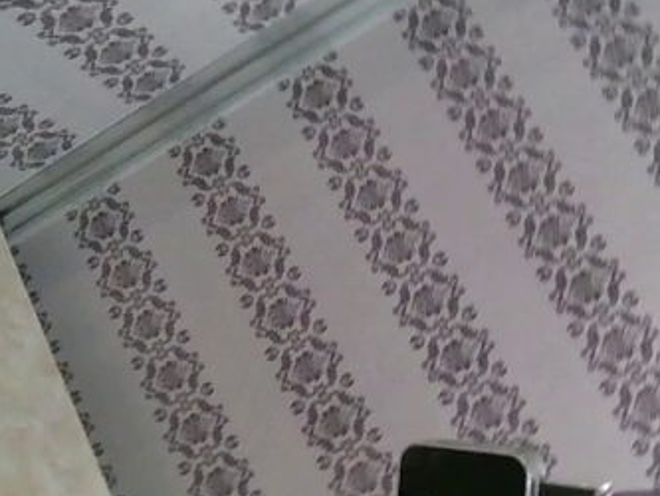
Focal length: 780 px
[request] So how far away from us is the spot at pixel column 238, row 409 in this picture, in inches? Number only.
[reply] 30.4
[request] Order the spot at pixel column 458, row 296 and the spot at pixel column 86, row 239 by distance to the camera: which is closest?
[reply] spot at pixel column 458, row 296
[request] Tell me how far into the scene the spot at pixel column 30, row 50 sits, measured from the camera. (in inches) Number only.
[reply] 27.5
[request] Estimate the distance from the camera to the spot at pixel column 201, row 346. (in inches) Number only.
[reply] 31.4
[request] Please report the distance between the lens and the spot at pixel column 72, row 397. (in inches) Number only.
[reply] 32.3
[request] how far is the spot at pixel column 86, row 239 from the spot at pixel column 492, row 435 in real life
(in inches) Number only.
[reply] 18.6
